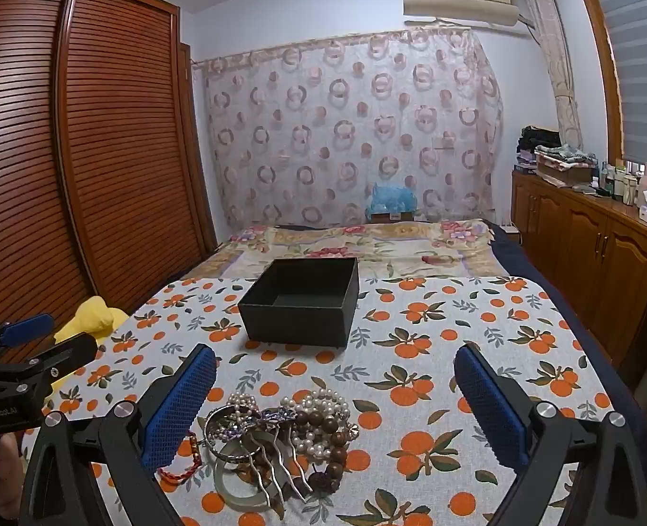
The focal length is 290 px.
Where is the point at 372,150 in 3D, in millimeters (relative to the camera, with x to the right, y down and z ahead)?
(361, -832, 2047)

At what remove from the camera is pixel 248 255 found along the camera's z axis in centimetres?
136.2

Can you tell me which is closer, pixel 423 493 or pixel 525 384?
pixel 423 493

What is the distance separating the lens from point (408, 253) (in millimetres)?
1233

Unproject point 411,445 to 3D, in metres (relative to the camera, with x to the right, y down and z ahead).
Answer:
(0.072, 0.152, 0.202)

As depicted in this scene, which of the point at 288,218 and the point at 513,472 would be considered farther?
the point at 288,218

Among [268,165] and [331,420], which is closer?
[331,420]

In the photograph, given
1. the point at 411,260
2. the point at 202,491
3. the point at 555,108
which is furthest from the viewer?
the point at 555,108

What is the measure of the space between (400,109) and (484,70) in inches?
29.99

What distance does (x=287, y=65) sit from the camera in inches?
73.21

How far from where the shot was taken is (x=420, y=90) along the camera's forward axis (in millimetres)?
1777

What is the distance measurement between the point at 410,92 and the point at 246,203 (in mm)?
1570

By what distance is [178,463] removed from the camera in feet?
0.65

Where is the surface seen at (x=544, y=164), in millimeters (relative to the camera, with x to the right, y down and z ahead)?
(1370, -627, 1374)

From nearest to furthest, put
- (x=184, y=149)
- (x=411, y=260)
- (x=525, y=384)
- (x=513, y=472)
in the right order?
(x=513, y=472)
(x=525, y=384)
(x=411, y=260)
(x=184, y=149)

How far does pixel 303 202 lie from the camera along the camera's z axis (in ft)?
7.49

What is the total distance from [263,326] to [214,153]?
2.29m

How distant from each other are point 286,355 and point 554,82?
7.713 ft

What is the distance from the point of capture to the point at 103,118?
2.485 ft

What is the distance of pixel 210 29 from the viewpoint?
1.78 metres

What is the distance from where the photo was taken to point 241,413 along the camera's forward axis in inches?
9.36

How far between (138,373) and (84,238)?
0.74 metres

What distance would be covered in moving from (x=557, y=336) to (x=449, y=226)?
1.27 metres
